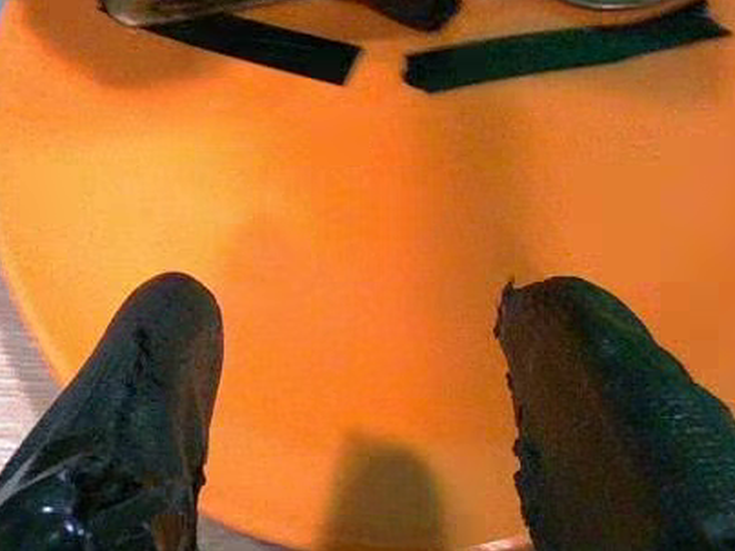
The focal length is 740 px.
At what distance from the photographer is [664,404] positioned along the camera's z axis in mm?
71

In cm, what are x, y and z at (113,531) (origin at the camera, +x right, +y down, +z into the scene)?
(-2.2, 2.2, 6.1)

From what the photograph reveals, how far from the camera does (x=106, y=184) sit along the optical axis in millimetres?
170

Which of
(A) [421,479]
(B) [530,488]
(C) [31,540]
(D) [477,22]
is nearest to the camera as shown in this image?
(C) [31,540]

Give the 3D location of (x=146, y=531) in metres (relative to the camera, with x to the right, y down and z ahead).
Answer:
(-0.019, 0.022, 0.064)

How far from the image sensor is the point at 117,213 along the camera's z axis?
16.5 centimetres

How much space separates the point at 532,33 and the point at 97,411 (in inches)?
6.86

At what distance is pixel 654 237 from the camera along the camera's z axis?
0.553ft

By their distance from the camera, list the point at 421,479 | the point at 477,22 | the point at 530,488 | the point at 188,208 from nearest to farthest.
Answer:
1. the point at 530,488
2. the point at 421,479
3. the point at 188,208
4. the point at 477,22

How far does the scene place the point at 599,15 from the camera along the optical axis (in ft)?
0.686

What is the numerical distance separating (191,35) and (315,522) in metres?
0.137

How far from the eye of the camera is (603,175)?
0.179m

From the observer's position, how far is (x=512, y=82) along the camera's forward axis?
196mm

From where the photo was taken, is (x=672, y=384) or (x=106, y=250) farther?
(x=106, y=250)

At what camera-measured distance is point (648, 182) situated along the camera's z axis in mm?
178

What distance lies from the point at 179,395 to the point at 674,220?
0.133 meters

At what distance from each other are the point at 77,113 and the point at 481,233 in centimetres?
10.5

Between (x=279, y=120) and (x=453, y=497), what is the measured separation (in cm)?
10.2

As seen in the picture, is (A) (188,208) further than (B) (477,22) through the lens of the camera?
No

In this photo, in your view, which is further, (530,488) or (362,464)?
(362,464)

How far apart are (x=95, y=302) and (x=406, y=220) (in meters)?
0.071

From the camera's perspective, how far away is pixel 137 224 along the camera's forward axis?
0.164m

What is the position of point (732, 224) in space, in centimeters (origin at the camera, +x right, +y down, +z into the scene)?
(8.1, -1.2, 17.0)
